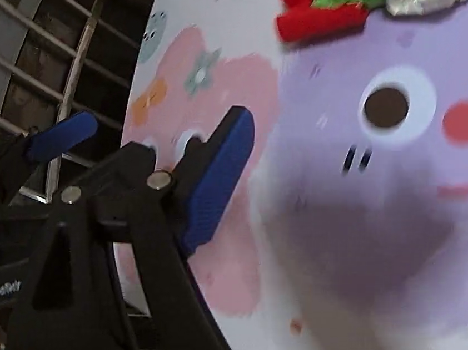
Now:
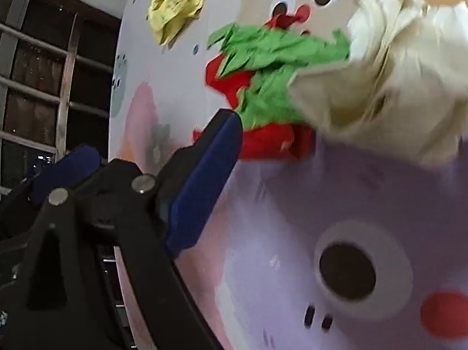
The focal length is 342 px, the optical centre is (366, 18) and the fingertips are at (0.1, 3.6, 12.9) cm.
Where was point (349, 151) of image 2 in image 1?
[390, 25]
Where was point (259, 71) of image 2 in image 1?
out of view
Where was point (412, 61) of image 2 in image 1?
out of view
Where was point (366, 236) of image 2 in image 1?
[402, 76]
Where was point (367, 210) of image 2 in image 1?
[403, 58]
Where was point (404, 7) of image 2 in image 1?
out of view
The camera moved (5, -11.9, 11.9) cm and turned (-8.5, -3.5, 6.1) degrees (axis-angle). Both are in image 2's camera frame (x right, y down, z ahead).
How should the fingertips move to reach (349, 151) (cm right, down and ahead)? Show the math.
Match in image 1: (390, 25)
Lens distortion: small
Corrected for the turn = (390, 25) rotated by (8.5, 3.5, -6.1) degrees = (409, -30)
Disparity in y = -30 - 151 = -181 px
Pixels from centre = -30 - 18 = -48 px
Depth = (focal length · move down - pixels from centre · move ahead) / disparity = (342 · (-11.9) - (-48) · 11.9) / (-181) = (-4069.8 - (-571.2)) / (-181) = -3498.6 / (-181) = 19.3 cm
Right of the camera ≈ -1.0 cm
Down from the camera ≈ 8.0 cm
From the fingertips = (right, down, depth) - fingertips = (-1.0, 8.0, 19.3) - (0.1, 3.6, 12.9) = (-1.1, 4.4, 6.4) cm
Between the fingers? no
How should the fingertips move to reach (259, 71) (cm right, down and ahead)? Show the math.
Match in image 1: out of view, so can't triangulate
Depth ≈ 18.6 cm
Right of the camera ≈ -6.1 cm
Down from the camera ≈ 3.1 cm
From the fingertips = (right, down, depth) - fingertips = (-6.1, 3.1, 18.6) - (0.1, 3.6, 12.9) = (-6.2, -0.5, 5.7) cm
Between the fingers? no
